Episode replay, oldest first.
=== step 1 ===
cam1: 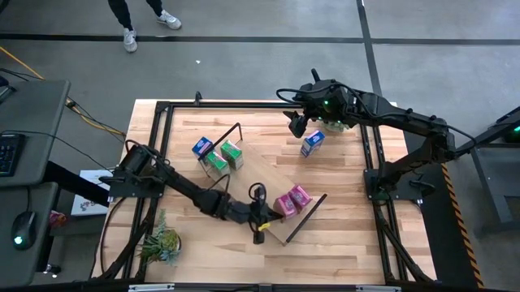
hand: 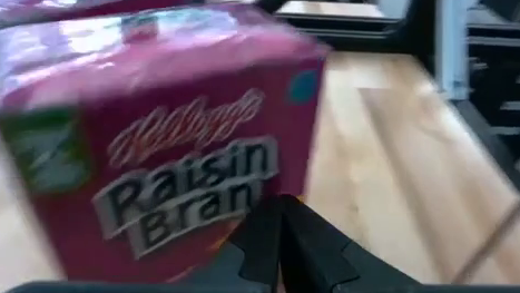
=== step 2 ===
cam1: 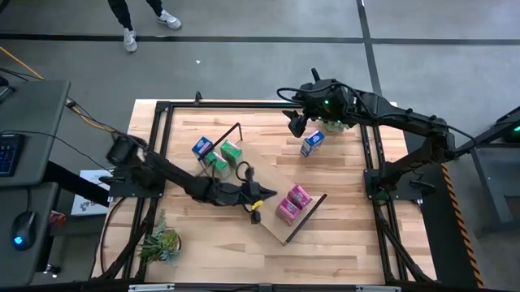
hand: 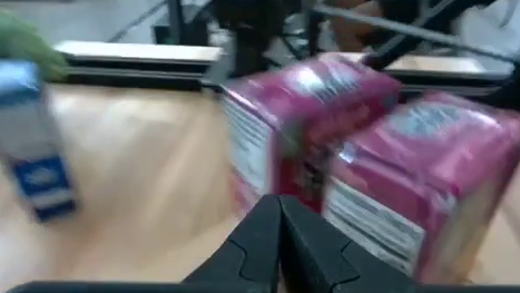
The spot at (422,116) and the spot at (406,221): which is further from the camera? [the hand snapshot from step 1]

The spot at (422,116)

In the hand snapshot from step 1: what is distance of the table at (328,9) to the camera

Around 0.562 m

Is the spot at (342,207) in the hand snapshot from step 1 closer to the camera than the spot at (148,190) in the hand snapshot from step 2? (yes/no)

Yes

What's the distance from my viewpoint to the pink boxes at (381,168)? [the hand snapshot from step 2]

Around 0.119 m

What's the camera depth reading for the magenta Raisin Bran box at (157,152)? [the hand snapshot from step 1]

Around 0.088 m

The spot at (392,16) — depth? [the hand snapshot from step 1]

Around 0.513 m

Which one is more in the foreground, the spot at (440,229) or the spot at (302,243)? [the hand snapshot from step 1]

The spot at (302,243)

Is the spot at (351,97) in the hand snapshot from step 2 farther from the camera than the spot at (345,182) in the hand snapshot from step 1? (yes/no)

No

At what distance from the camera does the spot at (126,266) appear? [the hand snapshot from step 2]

Around 0.283 m

